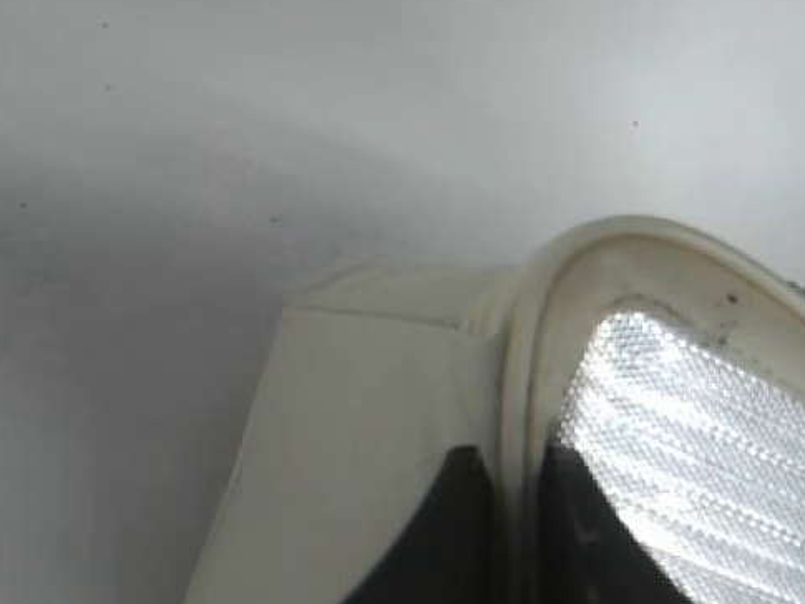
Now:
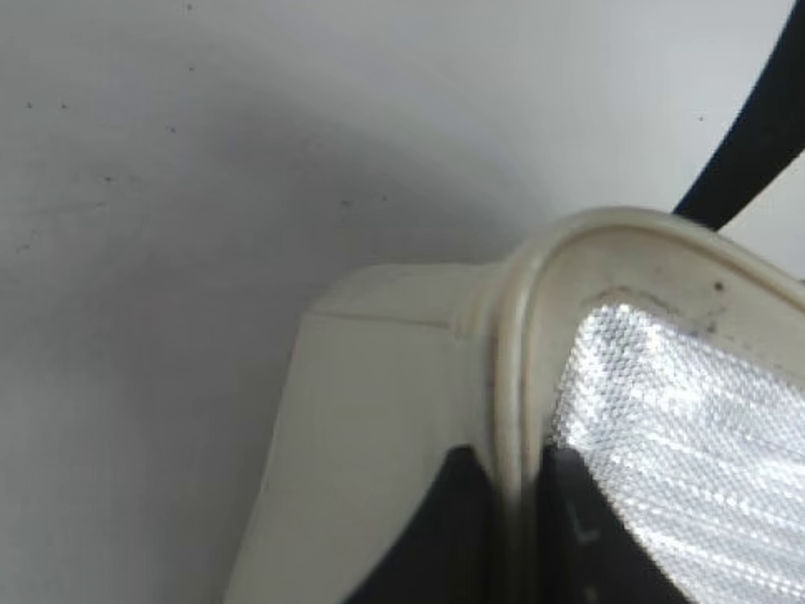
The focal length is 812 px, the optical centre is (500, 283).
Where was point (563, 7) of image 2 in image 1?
[504, 5]
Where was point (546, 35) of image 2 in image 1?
[488, 34]
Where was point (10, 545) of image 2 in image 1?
out of view
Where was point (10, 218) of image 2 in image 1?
out of view
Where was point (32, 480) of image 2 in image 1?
out of view
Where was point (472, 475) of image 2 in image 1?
on the gripper
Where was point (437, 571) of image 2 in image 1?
on the gripper
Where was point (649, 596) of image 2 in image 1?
on the gripper
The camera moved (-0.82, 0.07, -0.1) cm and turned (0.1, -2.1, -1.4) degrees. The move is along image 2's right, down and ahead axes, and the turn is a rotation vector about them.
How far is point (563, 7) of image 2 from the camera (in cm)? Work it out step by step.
Same point in image 1: (504, 5)
Lens distortion: small
Without the rotation = (504, 5) rotated by (-0.1, 2.1, 1.4) degrees = (541, 7)
Disparity in x = 541 - 563 = -22 px
Pixels from centre = 541 - 500 = 41 px
Depth = (focal length * move right - pixels from centre * move ahead) / disparity = (812 * (-0.82) - 41 * (-0.1)) / (-22) = (-665.84 - (-4.1)) / (-22) = -661.74 / (-22) = 30.1 cm
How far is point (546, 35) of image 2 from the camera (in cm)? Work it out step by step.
Same point in image 1: (488, 34)
Lens distortion: small
Without the rotation = (488, 34) rotated by (-0.1, 2.1, 1.4) degrees = (524, 36)
Disparity in x = 524 - 546 = -22 px
Pixels from centre = 524 - 500 = 24 px
Depth = (focal length * move right - pixels from centre * move ahead) / disparity = (812 * (-0.82) - 24 * (-0.1)) / (-22) = (-665.84 - (-2.4)) / (-22) = -663.44 / (-22) = 30.2 cm
